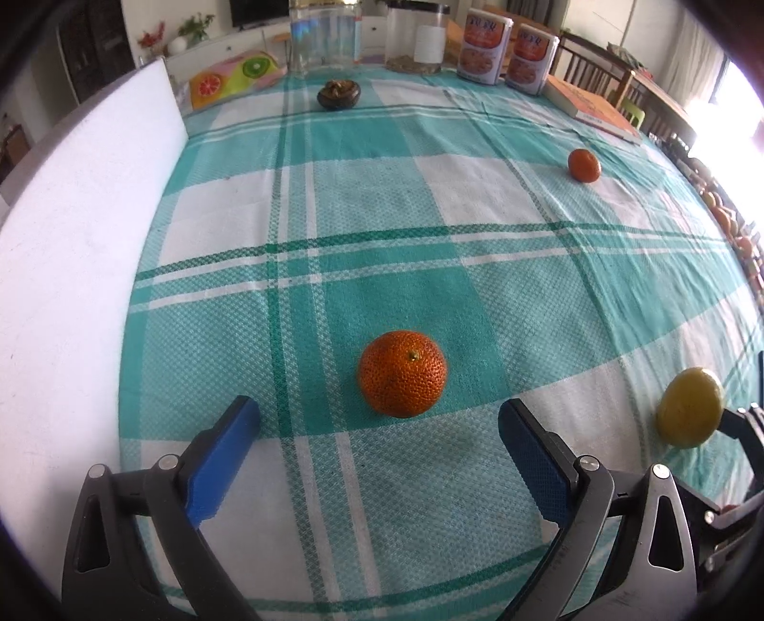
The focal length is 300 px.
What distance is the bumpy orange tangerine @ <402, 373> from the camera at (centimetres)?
9.6
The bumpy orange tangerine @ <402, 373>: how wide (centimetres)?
3.2
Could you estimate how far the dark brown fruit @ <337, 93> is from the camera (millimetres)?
214
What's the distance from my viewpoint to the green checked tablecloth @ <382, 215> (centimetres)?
16.4
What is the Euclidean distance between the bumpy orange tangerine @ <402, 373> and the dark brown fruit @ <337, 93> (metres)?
0.258
